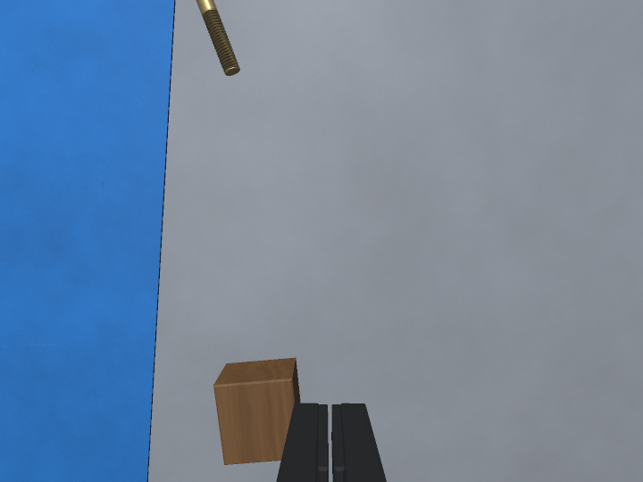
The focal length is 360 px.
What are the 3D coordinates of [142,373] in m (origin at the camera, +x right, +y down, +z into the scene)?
(-0.098, 0.073, 0.197)

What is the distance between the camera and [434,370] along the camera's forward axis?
0.20 m

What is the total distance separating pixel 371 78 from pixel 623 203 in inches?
5.70

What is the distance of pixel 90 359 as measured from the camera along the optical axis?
196 mm

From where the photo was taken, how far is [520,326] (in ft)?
0.64

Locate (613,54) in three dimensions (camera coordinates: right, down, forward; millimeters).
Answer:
(144, -92, 177)

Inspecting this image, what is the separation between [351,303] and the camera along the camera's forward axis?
0.19 m

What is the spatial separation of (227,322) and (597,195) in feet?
0.67

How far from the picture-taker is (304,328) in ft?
0.64

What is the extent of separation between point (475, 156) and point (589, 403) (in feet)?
0.49

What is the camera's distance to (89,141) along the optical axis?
7.20 inches

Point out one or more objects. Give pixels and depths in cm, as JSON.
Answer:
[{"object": "bolt", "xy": [219, 37], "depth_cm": 16.8}, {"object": "block", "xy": [255, 409], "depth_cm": 17.4}]

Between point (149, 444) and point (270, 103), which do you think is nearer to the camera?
point (270, 103)

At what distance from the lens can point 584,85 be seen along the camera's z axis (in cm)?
17.9

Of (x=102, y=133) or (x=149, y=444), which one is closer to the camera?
(x=102, y=133)

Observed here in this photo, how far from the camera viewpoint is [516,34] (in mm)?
177

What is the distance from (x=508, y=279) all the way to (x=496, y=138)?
0.07 m
